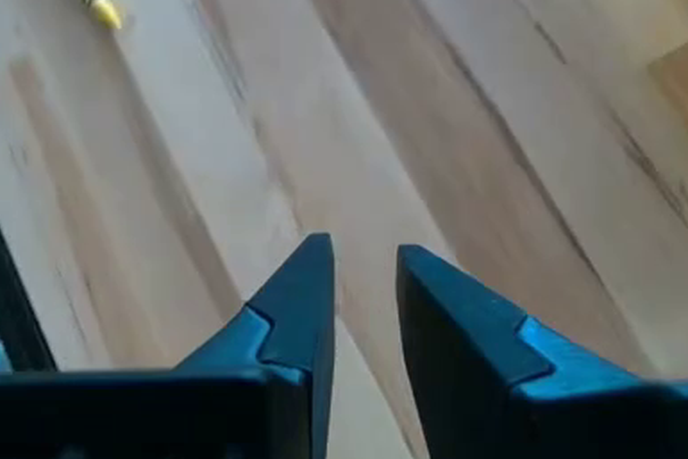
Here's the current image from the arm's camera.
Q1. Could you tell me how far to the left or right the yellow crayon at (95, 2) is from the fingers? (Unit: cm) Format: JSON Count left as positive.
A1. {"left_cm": 11.8}

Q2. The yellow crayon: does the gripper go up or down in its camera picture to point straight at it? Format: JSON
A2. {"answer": "up"}

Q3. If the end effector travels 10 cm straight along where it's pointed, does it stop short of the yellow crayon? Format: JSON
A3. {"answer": true}

